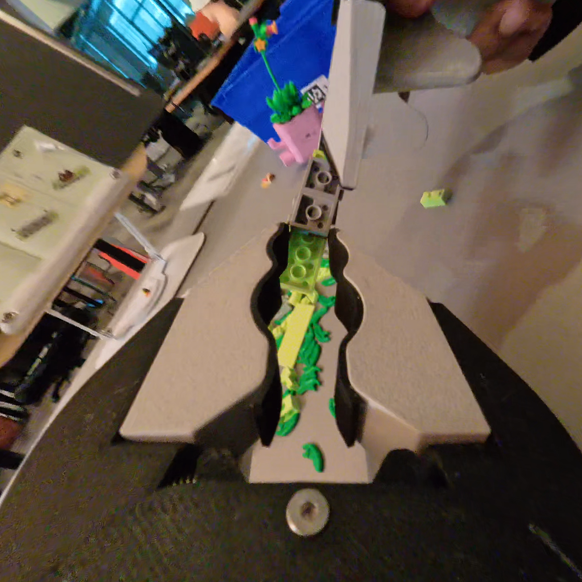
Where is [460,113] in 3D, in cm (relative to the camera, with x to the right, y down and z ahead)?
(13.3, -13.9, 25.8)

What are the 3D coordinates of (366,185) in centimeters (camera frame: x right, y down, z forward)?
(6.9, -9.5, 30.4)

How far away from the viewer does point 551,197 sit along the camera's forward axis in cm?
17.4

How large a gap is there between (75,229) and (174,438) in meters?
0.416

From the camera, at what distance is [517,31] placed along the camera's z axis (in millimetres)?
148

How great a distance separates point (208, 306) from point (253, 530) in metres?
0.055

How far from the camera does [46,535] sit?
56 mm

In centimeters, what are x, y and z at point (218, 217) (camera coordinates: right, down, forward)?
(-10.5, -11.6, 54.7)

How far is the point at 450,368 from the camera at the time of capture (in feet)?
0.247

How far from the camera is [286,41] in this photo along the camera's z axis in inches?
14.24

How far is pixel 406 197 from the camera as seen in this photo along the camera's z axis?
10.12 inches

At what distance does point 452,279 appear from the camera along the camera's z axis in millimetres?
195

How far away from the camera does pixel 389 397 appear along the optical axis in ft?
0.232

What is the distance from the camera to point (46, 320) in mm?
2159

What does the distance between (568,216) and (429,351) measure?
14.3 cm
